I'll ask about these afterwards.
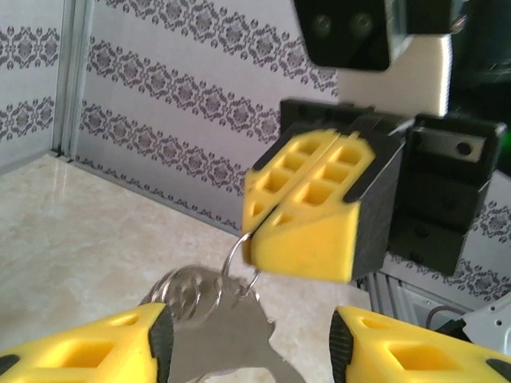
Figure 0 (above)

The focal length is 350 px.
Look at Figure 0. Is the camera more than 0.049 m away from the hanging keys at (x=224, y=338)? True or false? true
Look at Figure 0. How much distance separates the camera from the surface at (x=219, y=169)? 0.738 m
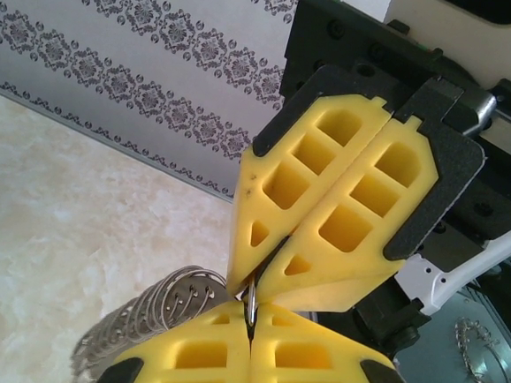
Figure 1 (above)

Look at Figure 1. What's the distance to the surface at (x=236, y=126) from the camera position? 0.660 m
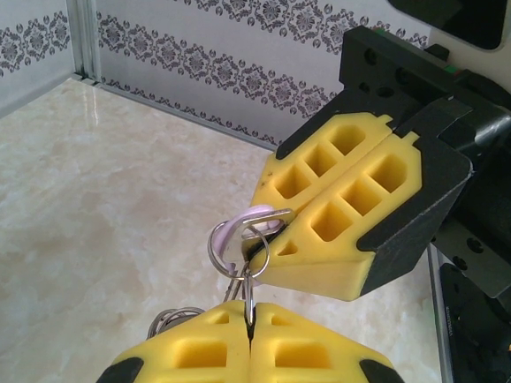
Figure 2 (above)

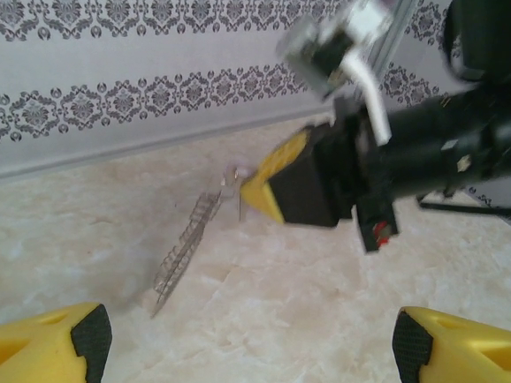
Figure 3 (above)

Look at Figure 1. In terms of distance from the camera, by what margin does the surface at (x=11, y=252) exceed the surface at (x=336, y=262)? 0.281 m
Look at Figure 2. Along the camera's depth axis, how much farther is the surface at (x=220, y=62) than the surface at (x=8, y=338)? 0.336 m
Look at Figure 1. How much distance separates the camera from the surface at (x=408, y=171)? 0.095 m
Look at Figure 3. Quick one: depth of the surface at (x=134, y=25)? 0.462 m
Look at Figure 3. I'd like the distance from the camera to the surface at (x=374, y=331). 0.401 m
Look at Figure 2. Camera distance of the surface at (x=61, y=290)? 0.368 m
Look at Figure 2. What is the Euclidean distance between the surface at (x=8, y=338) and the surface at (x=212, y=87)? 0.532 m
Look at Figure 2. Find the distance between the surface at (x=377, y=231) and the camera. 0.099 m
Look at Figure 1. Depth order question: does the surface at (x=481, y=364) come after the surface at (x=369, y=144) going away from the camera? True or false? true
